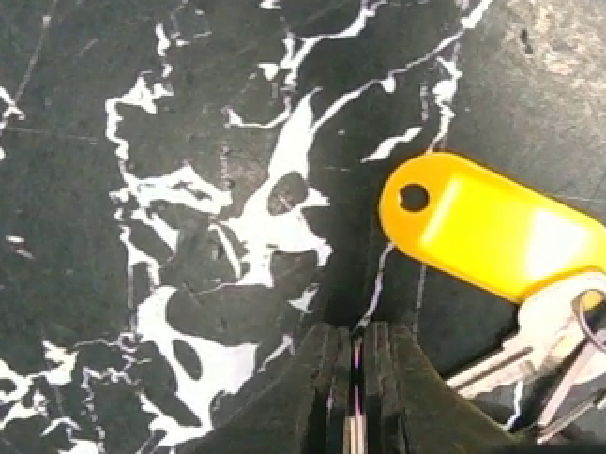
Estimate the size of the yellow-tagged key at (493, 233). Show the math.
True size ~ 4.1 cm
Opposite edges: (385, 184), (576, 271)
Size in the image = sqrt((576 - 385)**2 + (271 - 184)**2) = 210 px
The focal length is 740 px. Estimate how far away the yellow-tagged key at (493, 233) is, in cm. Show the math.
Depth = focal length * true size / size in the image = 740 * 4.1 / 210 = 14.4 cm
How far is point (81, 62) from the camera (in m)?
0.14
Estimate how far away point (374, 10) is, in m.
0.13
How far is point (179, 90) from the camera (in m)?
0.14
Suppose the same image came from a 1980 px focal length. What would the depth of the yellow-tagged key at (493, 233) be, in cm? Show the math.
Depth = focal length * true size / size in the image = 1980 * 4.1 / 210 = 38.7 cm
